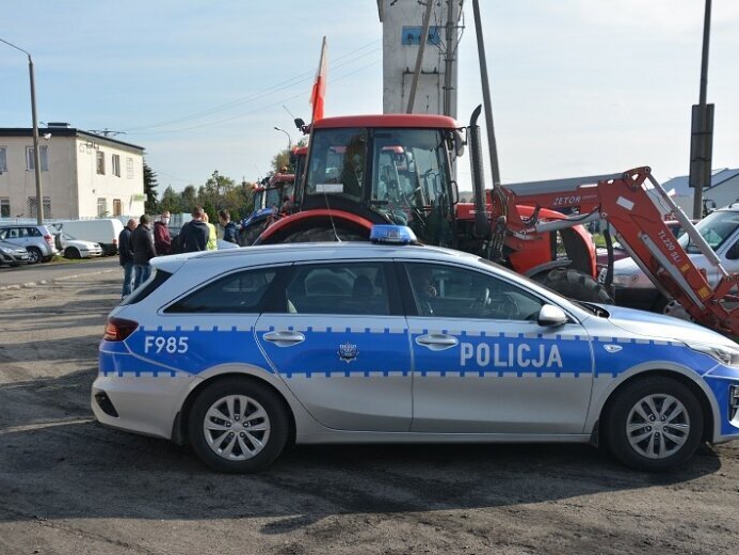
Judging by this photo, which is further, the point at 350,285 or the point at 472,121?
the point at 472,121

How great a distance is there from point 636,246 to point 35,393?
6700mm

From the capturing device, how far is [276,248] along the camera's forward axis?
654 cm

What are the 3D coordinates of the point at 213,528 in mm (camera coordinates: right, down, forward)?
(-938, 1513, 5051)

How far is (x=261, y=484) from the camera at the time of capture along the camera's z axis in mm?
5857

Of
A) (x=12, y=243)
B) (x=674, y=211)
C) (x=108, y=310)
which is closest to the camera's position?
(x=674, y=211)

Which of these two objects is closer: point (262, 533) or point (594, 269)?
point (262, 533)

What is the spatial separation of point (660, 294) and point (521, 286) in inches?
214

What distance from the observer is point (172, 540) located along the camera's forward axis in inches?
192

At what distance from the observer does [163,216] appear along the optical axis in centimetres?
1737

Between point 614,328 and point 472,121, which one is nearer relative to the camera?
point 614,328

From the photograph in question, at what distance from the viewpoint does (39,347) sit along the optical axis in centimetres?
1172

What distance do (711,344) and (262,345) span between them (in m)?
3.30

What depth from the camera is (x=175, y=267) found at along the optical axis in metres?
6.39

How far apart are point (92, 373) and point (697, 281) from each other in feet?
23.0

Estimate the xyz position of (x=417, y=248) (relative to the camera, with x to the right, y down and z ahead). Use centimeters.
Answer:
(37, -23, 651)

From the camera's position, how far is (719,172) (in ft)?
214

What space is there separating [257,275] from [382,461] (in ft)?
5.57

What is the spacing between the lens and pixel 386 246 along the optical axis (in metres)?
6.56

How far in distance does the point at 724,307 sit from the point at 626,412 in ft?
13.4

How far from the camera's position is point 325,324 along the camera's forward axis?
606cm

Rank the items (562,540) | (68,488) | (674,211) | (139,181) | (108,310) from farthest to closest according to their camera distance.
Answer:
1. (139,181)
2. (108,310)
3. (674,211)
4. (68,488)
5. (562,540)

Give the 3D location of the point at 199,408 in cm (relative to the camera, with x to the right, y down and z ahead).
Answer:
(-122, 94, 601)
